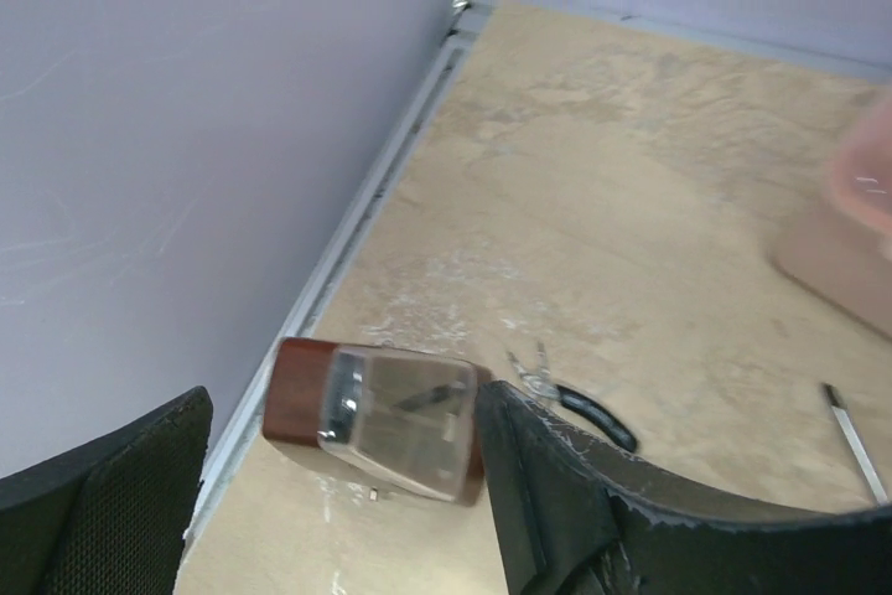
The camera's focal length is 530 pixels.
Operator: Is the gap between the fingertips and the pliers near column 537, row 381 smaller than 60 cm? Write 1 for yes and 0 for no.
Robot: 1
